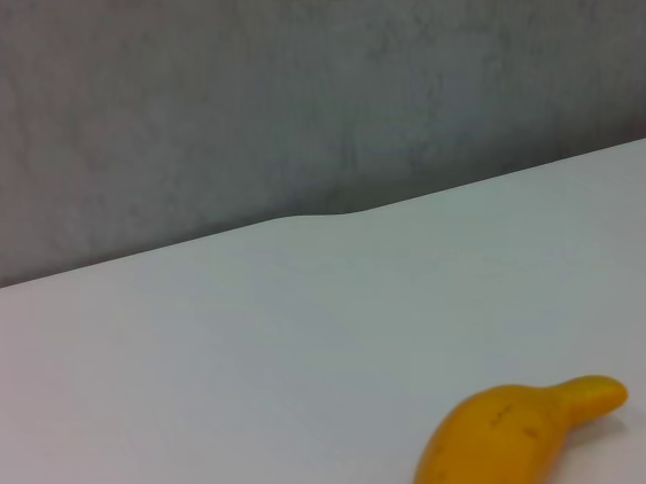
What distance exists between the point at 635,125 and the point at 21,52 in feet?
1.40

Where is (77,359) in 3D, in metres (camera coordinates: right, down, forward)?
(-0.122, 0.059, 0.353)

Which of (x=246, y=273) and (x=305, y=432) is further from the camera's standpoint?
(x=246, y=273)

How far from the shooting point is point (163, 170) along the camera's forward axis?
433 millimetres

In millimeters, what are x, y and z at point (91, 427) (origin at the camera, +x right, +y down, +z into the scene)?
(-101, 81, 310)

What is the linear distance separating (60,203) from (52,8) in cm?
11.2

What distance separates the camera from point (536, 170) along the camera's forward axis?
1.538 feet

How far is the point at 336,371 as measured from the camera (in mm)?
323

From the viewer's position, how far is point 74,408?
0.32 metres

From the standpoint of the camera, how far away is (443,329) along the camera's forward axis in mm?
339

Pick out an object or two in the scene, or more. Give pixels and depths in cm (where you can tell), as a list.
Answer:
- banana (508, 440)
- white table (256, 334): 35.3 cm

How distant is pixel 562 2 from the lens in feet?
1.56

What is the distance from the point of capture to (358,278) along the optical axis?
0.39m

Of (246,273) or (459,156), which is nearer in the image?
(246,273)

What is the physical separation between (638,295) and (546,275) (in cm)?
4.4

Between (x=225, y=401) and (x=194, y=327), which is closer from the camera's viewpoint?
(x=225, y=401)

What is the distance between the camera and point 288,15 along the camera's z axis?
42.8 centimetres

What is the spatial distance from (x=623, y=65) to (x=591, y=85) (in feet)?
0.09
